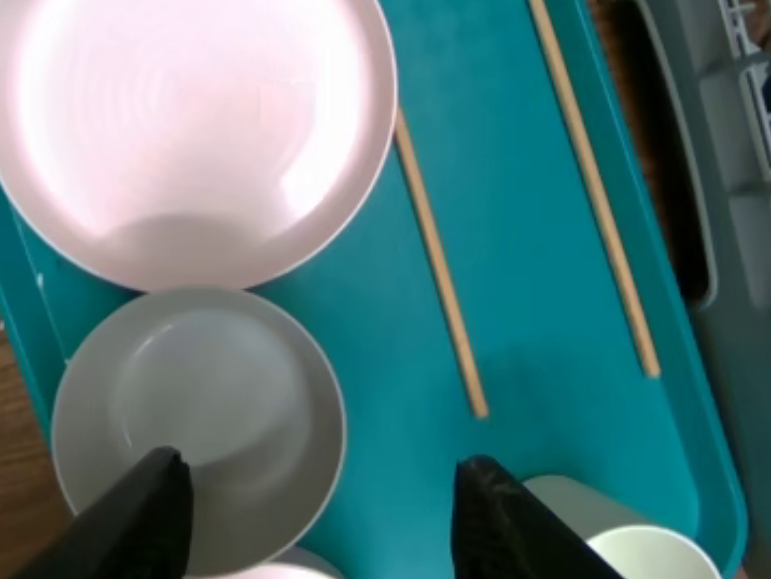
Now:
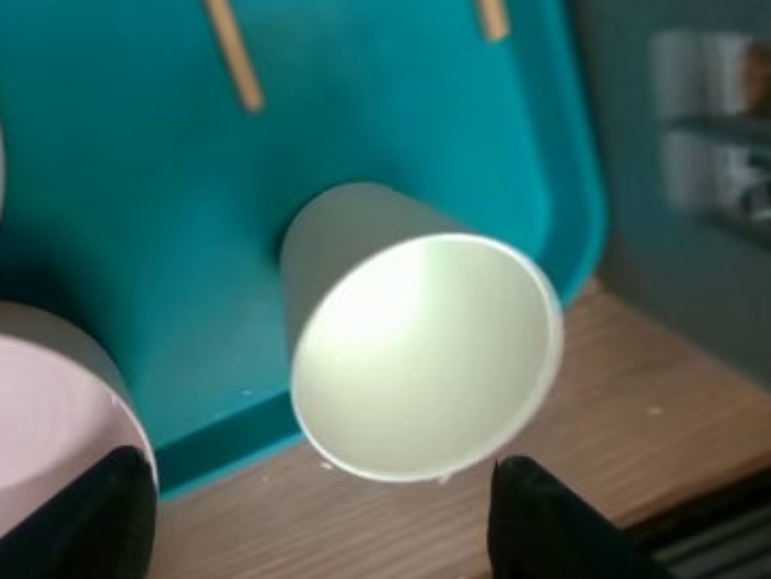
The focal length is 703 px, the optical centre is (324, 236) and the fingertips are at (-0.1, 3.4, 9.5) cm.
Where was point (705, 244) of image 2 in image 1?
out of view
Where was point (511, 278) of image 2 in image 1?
[688, 564]
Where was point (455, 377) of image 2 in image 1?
out of view
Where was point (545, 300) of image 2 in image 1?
out of view
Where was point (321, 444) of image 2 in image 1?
out of view
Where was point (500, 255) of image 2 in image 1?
[683, 545]
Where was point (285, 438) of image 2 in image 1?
out of view
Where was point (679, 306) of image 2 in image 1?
out of view
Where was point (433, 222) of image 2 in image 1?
[623, 513]
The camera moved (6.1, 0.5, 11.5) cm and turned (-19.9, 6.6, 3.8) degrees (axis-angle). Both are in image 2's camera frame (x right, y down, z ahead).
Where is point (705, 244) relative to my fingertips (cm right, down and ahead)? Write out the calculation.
In image 1: out of view, so can't triangulate
Estimated depth ≈ 22.4 cm
Right of the camera = (x - centre x) · depth / focal length = (705 - 324) · 22.4 / 703 = 12.1 cm
Down from the camera = (y - centre y) · depth / focal length = (244 - 236) · 22.4 / 703 = 0.3 cm
Offset = (right, down, depth) - fingertips = (12.1, 0.3, 22.4) - (-0.1, 3.4, 9.5) = (12.2, -3.1, 12.9) cm
Would the fingertips close on that exact spot? no
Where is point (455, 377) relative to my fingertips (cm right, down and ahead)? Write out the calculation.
In image 1: out of view, so can't triangulate
Estimated depth ≈ 21.8 cm
Right of the camera = (x - centre x) · depth / focal length = (455 - 324) · 21.8 / 703 = 4.1 cm
Down from the camera = (y - centre y) · depth / focal length = (377 - 236) · 21.8 / 703 = 4.4 cm
Offset = (right, down, depth) - fingertips = (4.1, 4.4, 21.8) - (-0.1, 3.4, 9.5) = (4.2, 1.0, 12.3) cm
Would the fingertips close on that exact spot? no
